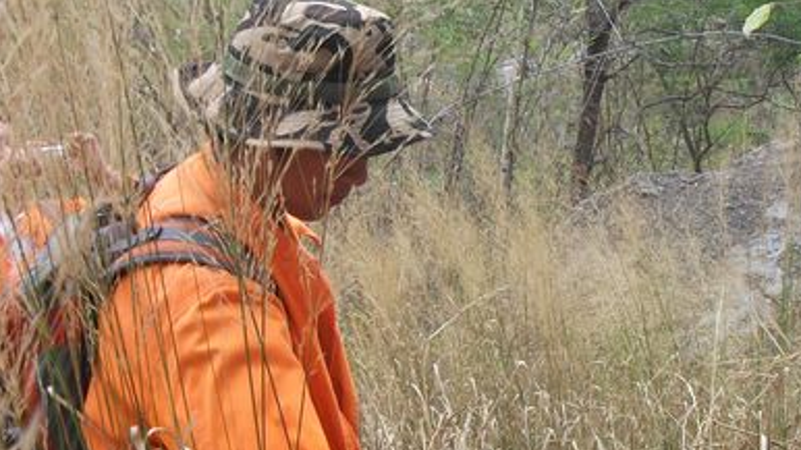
Question: Estimate depth: the camouflage bucket hat @ (306, 79).
Answer: 2.14 meters or so.

